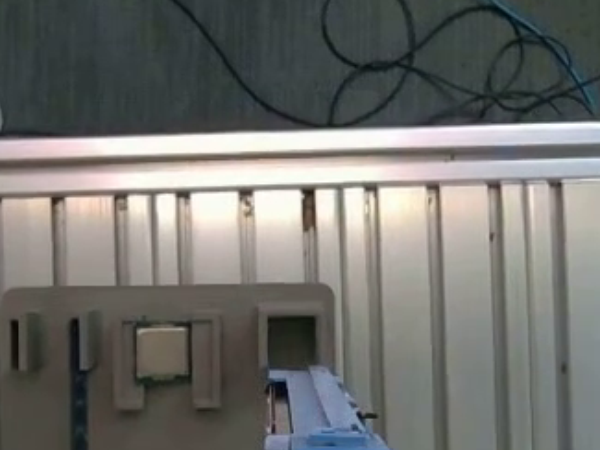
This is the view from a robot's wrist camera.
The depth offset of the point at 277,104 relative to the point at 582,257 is 850 mm.
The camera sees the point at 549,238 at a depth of 477 mm.
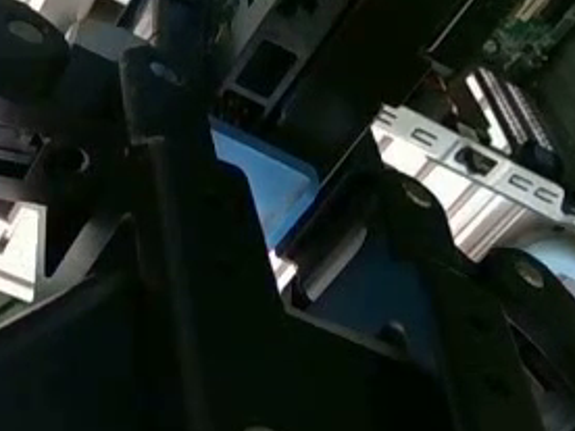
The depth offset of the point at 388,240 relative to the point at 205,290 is 38 mm.
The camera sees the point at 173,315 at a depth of 77 mm.
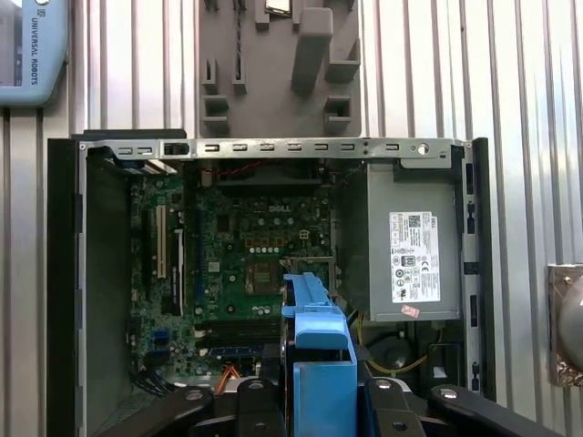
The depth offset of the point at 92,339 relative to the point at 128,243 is -130 mm.
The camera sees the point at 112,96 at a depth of 460 mm.
